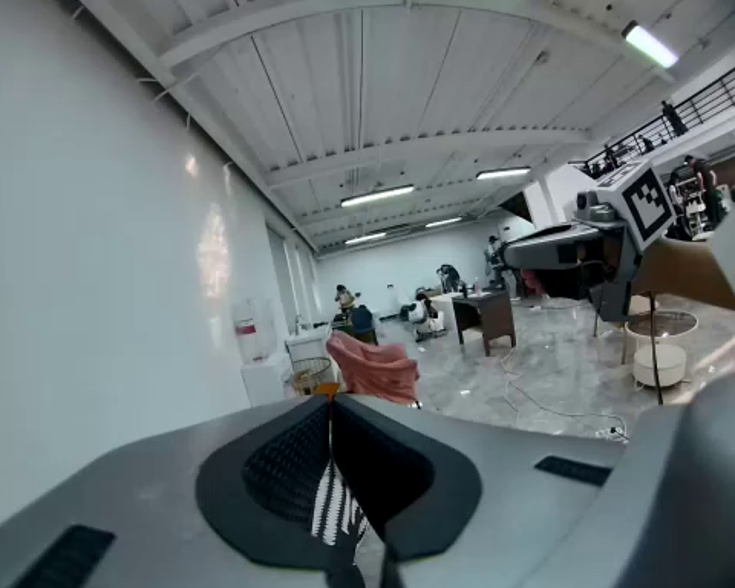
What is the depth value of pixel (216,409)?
1.05 m
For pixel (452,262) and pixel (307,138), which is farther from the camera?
Pixel (452,262)
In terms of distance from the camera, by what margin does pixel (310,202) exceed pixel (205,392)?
2.63 m
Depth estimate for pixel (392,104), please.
1.86 m
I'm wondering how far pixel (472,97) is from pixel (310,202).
2.76 m
